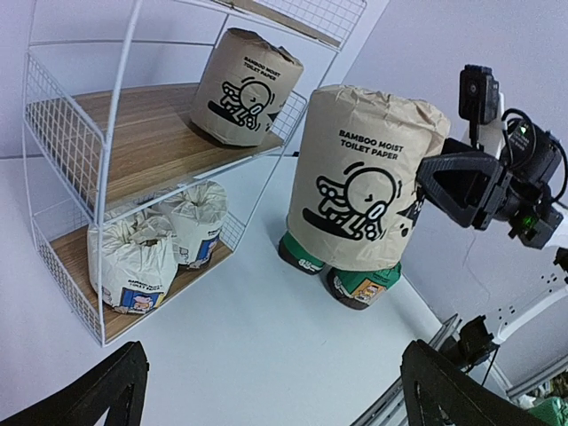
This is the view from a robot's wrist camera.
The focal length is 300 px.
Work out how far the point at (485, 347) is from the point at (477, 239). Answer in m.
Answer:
Close to 0.302 meters.
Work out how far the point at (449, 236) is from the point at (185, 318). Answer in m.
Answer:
Close to 0.674 meters.
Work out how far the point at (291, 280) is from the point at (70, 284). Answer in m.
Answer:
Close to 0.403 meters.
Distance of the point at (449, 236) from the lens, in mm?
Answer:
It's roughly 715 millimeters from the lens.
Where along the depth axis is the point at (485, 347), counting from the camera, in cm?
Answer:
45.2 centimeters or so.
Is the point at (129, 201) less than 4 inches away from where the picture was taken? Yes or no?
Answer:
No
